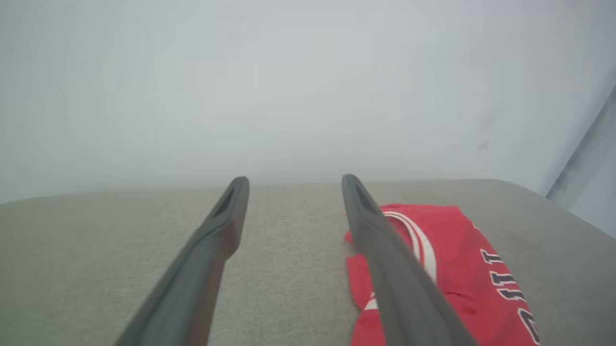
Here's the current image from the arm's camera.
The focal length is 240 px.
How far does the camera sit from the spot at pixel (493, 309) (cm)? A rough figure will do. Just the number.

18

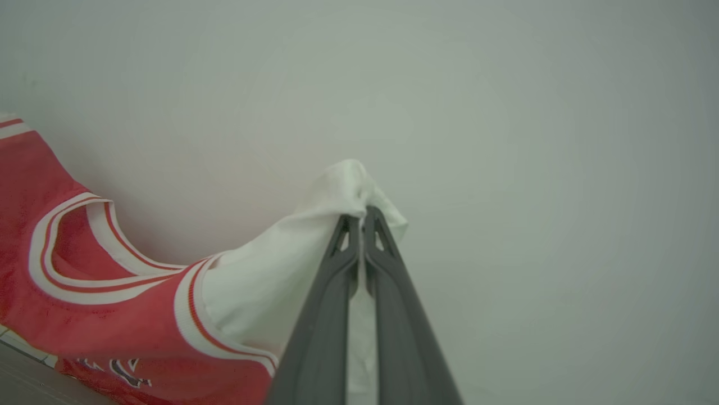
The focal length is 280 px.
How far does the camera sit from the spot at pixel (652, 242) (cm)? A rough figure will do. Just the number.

23

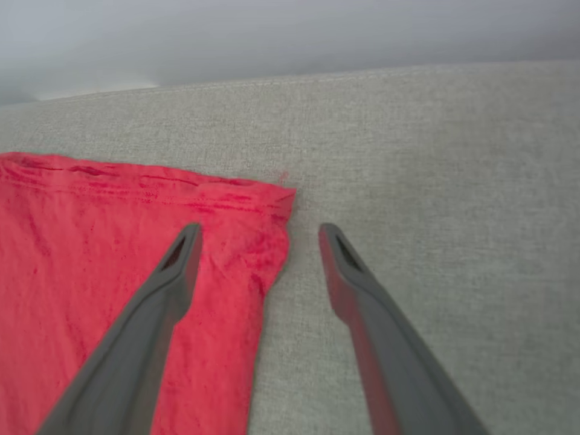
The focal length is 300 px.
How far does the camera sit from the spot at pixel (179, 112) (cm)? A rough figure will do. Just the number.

22

